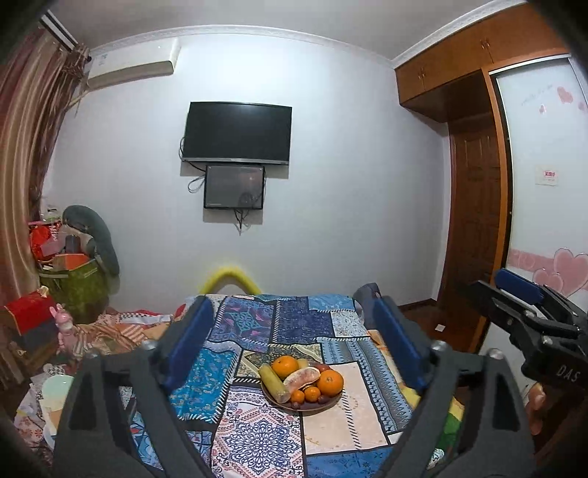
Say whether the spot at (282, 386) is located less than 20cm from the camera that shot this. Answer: No.
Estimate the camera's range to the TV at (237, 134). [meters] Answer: 1.345m.
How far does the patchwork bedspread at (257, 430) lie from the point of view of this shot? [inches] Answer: 12.5in.
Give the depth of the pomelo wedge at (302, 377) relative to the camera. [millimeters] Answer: 440mm.
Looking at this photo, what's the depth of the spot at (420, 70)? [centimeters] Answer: 130.8cm.
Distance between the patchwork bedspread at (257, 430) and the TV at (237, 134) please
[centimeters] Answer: 150.1cm.
